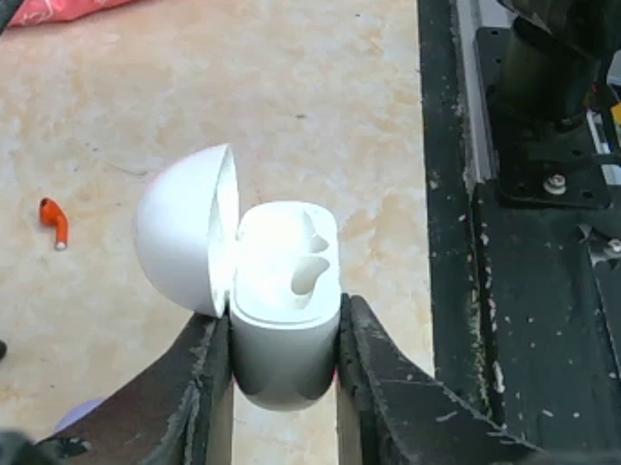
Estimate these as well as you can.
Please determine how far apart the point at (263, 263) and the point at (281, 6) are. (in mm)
Approx. 502 mm
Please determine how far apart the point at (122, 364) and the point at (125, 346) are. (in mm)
Approx. 11 mm
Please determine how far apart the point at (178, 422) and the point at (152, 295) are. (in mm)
Approx. 306 mm
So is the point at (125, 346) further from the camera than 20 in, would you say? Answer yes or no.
No
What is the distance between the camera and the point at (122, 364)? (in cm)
Approx. 35 cm
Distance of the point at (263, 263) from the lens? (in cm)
Approx. 13 cm
